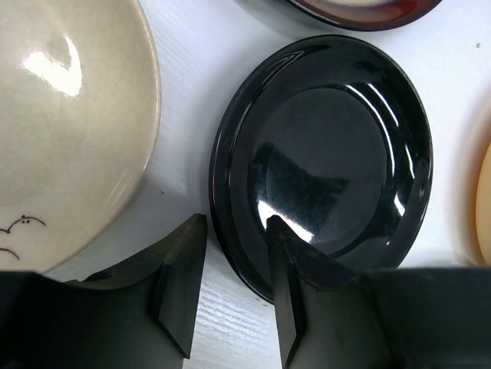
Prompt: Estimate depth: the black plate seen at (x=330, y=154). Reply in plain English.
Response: About 7 inches.

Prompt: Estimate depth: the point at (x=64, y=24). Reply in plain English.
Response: About 4 inches.

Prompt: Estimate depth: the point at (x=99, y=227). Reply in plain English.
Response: About 5 inches.

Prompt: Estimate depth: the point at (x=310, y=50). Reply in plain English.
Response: About 6 inches.

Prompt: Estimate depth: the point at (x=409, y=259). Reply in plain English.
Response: About 9 inches.

